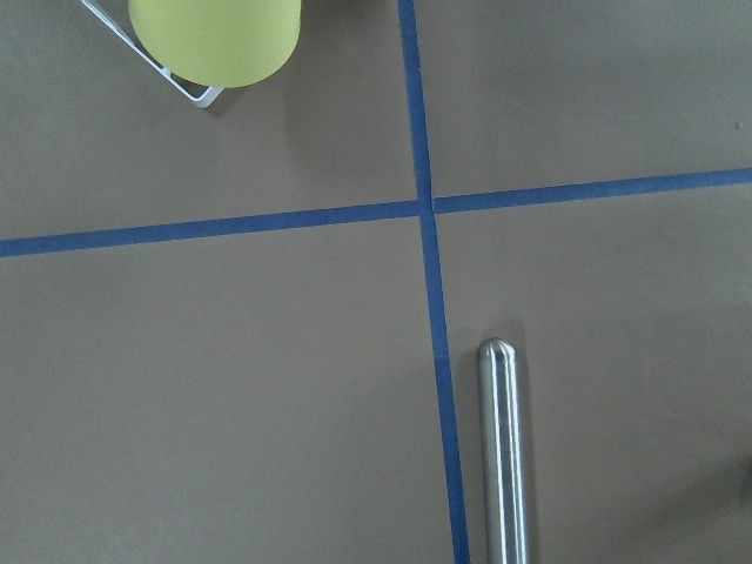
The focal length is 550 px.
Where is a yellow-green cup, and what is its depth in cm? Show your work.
Position in the image: (226, 44)
Edge pixels: (142, 43), (296, 43)
Size in the image = 296 − 142 = 154 px
Physical size ≈ 6.6 cm
Depth = focal length × physical size / size in the image = 550 × 6.6 / 154 = 23.6 cm
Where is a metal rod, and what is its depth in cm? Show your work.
Position in the image: (505, 522)
Edge pixels: (484, 452), (522, 450)
Size in the image = √((522 − 484)² + (452 − 450)²) = 38 px
Physical size ≈ 2.3 cm
Depth = focal length × physical size / size in the image = 550 × 2.3 / 38 = 33.3 cm
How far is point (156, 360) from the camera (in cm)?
32.5
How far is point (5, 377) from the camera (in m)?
0.320
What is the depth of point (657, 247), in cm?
34.3
